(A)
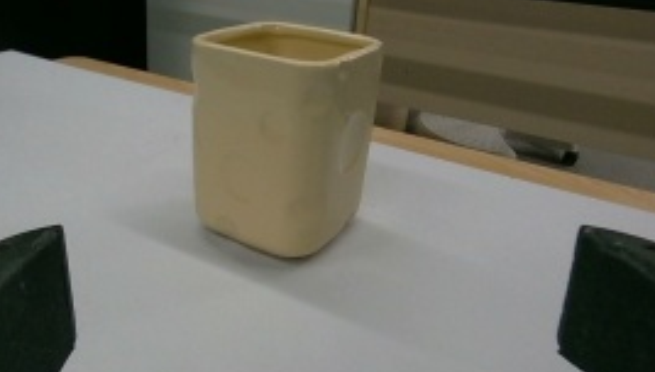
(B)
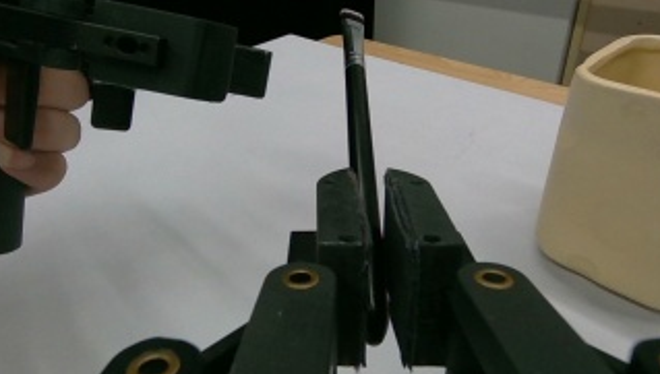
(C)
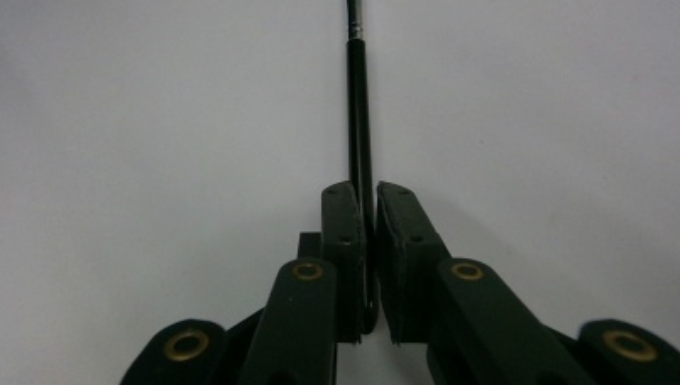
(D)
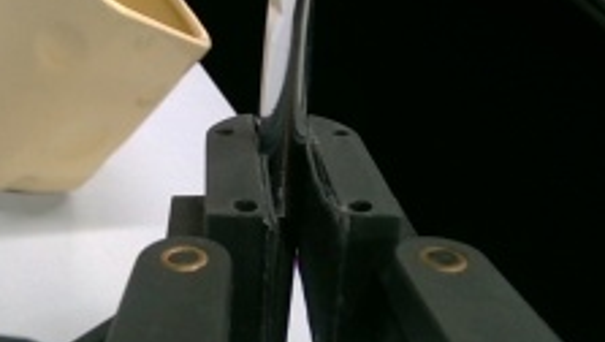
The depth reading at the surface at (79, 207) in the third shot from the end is 33 cm.
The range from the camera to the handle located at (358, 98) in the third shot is 13 cm.
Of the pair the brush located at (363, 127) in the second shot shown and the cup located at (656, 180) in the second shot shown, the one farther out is the cup.
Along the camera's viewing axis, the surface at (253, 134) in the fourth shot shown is 11 cm out.
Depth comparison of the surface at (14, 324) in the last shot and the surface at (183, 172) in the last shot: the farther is the surface at (183, 172) in the last shot.
